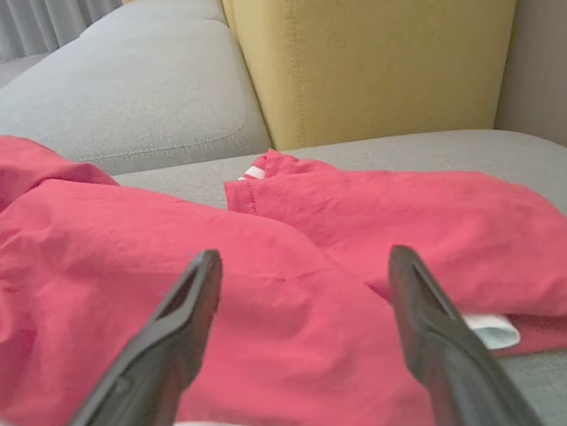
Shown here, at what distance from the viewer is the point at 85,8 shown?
3.321m

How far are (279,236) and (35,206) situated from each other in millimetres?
142

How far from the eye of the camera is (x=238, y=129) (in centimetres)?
62.3

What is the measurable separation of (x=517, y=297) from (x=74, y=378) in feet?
0.673

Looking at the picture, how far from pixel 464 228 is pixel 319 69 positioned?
1.141 ft

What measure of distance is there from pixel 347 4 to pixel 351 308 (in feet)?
1.365

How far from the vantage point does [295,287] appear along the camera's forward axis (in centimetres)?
17.1

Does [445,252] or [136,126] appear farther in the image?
[136,126]

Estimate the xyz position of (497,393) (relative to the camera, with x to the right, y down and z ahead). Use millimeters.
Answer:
(34, 29, 64)

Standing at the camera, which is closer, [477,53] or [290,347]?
[290,347]

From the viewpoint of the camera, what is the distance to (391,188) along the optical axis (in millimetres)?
257

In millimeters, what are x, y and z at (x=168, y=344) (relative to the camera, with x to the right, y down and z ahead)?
(-22, 25, 78)

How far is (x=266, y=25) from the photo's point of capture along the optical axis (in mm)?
546

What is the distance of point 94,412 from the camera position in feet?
0.211

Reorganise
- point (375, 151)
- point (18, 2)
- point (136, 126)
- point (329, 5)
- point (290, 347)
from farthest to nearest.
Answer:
point (18, 2)
point (136, 126)
point (329, 5)
point (375, 151)
point (290, 347)

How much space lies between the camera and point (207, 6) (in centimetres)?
187.6

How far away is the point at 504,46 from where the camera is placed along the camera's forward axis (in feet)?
1.727

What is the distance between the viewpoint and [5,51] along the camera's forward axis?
3.369 metres

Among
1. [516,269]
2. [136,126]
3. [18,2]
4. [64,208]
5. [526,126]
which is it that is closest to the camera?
[516,269]

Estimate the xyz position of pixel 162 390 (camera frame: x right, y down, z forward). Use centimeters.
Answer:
(-2.1, 3.1, 7.1)

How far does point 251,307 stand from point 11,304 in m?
0.118

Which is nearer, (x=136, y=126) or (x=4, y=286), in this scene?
(x=4, y=286)

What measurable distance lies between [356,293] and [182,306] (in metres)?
0.092
